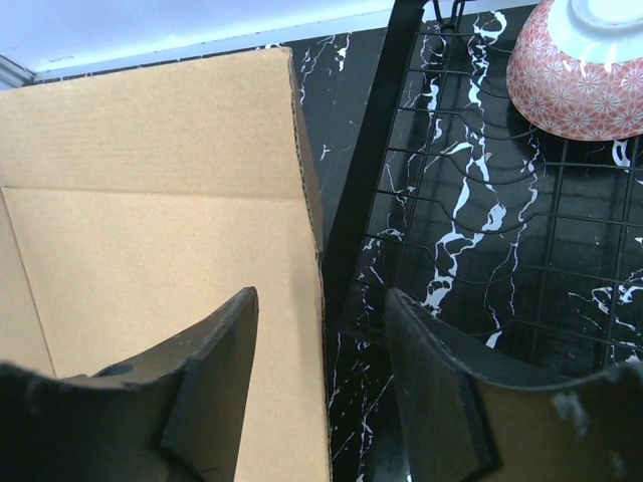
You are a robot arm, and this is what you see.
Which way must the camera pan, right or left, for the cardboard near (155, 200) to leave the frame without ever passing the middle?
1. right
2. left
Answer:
1.
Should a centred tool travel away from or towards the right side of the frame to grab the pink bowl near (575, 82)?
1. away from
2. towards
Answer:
2.
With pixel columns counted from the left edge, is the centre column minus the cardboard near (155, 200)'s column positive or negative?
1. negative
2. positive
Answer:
2.
